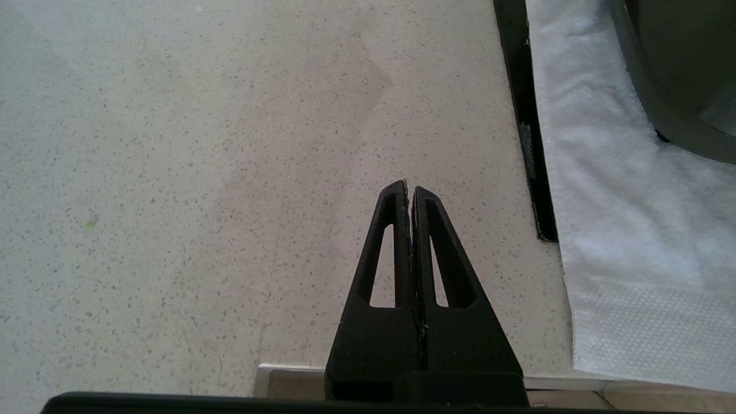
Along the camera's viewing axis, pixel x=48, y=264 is 29.3 centimetres out.
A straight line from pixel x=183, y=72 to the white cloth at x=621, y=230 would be 45.2 centimetres long.
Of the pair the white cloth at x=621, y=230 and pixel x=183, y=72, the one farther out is pixel x=183, y=72.
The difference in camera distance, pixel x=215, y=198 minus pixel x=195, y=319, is 5.0 centimetres.
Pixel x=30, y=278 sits 28.8 centimetres from the camera.
